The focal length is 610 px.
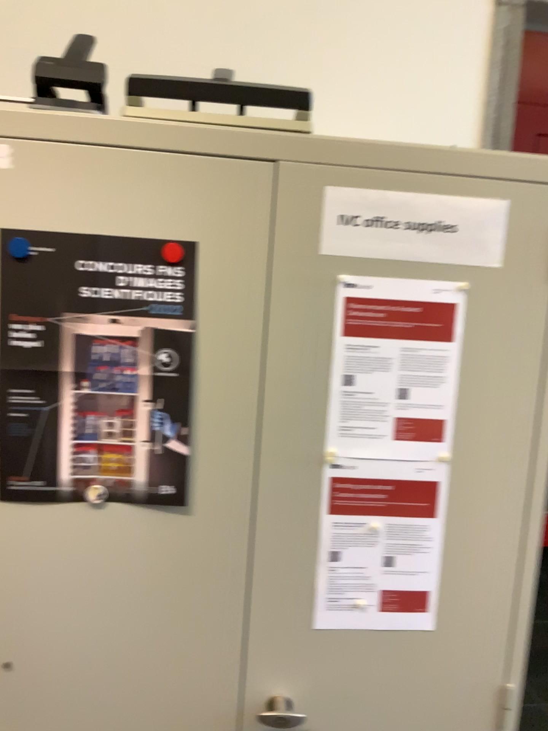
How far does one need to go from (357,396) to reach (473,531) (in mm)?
311

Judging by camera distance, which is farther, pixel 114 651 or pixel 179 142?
pixel 114 651

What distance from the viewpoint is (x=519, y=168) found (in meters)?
0.99

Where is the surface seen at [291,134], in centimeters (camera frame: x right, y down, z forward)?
(3, -35, 96)

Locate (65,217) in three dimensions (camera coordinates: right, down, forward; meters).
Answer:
(-0.31, -0.21, 0.93)

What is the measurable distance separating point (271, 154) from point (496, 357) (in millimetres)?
490

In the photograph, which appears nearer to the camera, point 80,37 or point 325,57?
point 80,37

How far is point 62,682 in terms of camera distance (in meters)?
1.01

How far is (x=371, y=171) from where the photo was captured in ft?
3.15

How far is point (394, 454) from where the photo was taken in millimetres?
1010

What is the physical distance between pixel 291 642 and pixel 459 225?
2.44ft

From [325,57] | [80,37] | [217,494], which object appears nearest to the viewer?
[217,494]

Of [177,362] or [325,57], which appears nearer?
[177,362]

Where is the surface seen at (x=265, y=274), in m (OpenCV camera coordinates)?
(-0.01, -0.13, 0.96)

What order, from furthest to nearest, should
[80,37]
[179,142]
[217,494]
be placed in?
1. [80,37]
2. [217,494]
3. [179,142]

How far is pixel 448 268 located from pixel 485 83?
755 mm

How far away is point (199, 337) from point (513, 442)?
55 centimetres

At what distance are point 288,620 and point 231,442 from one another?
0.32m

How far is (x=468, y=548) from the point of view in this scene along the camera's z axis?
1.04 meters

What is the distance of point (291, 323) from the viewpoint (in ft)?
3.19

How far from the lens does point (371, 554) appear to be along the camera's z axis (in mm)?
1028

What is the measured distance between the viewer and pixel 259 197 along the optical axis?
0.95 m

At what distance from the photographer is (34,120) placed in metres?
0.93
